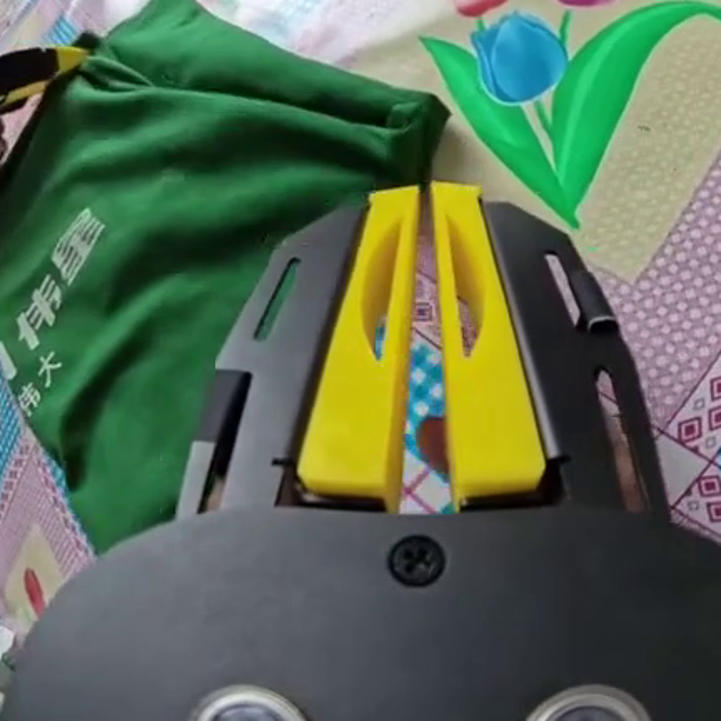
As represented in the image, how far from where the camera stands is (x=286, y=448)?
0.073 metres

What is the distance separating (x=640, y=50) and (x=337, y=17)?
0.194m

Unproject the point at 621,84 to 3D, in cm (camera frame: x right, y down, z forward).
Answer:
(11.7, -11.8, 16.3)

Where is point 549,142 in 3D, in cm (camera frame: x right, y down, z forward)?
(8.3, -9.3, 18.0)

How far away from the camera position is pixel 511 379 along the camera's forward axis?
7.6 centimetres

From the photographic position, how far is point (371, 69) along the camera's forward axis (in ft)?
0.757

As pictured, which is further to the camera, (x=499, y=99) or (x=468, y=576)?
(x=499, y=99)

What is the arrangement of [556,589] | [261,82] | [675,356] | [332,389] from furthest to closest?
1. [261,82]
2. [675,356]
3. [332,389]
4. [556,589]

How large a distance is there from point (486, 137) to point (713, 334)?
5.23 inches

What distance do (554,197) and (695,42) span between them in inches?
4.18

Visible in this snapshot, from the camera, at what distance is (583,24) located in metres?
0.170

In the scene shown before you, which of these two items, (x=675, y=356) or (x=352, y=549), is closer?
(x=352, y=549)

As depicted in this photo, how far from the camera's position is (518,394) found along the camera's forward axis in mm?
74

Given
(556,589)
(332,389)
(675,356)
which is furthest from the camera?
(675,356)

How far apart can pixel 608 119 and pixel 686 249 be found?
69mm

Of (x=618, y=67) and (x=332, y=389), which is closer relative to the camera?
(x=332, y=389)

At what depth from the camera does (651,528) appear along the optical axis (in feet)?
0.171

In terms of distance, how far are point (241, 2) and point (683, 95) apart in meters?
0.341

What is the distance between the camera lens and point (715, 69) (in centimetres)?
14.0

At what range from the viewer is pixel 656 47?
0.153m

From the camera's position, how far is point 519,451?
0.226 ft

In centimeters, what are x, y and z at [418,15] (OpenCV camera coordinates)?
(2.9, -19.5, 21.9)
